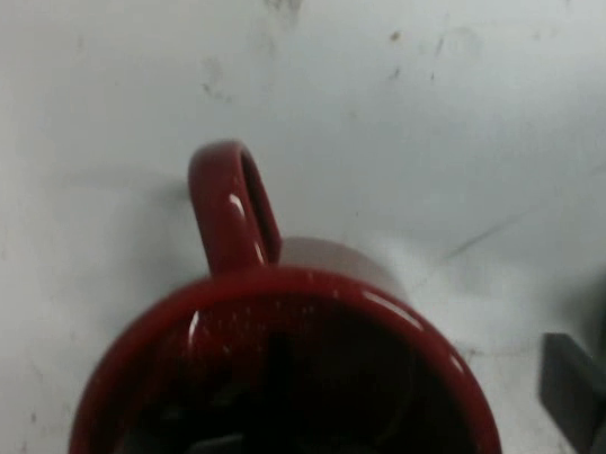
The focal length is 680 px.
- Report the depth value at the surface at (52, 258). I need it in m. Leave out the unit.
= 0.24
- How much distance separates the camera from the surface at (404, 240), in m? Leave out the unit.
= 0.24
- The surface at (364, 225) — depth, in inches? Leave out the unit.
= 9
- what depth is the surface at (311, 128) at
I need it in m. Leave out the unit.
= 0.23
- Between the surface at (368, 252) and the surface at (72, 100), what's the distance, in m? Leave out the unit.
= 0.11
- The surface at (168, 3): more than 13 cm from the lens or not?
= Yes.
